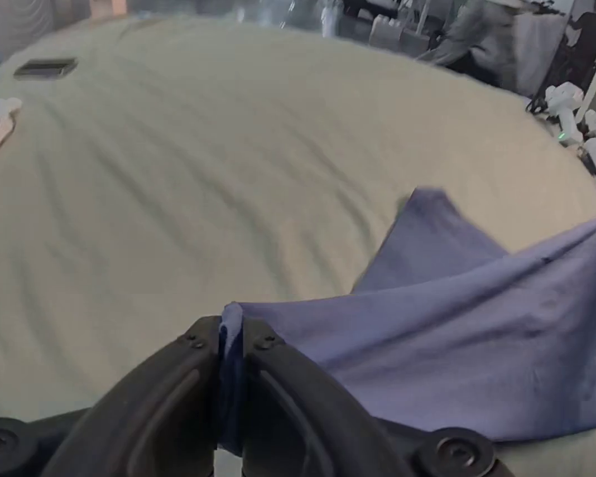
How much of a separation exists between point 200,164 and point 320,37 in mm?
706

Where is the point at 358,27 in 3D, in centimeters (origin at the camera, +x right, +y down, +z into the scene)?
(77.8, -228.1, 296.7)

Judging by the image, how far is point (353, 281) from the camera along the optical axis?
0.315 meters

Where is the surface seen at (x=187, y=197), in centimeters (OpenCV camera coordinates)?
(-12.0, -4.3, 32.9)

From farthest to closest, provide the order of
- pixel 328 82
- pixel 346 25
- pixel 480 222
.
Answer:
1. pixel 346 25
2. pixel 328 82
3. pixel 480 222

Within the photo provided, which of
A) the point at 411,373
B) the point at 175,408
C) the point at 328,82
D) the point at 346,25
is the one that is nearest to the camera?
the point at 175,408

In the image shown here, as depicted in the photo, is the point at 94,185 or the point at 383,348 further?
the point at 94,185

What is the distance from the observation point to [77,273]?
9.58 inches

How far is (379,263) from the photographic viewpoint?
1.099 ft

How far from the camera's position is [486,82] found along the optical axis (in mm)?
2203

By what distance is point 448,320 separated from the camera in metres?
0.290

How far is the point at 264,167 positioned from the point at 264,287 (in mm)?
167

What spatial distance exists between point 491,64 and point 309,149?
8.759ft

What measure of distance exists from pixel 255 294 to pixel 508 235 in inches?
15.14

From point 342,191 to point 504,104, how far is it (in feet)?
2.734

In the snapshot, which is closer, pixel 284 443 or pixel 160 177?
pixel 284 443

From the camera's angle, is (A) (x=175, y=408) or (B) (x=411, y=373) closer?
(A) (x=175, y=408)

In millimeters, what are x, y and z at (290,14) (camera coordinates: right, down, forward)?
(15, -2397, 2849)

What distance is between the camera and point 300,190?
37.7 cm

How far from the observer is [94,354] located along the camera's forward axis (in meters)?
0.209

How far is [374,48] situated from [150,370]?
1.030 meters

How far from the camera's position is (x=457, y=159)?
1.685 feet

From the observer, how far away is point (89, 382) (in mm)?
195
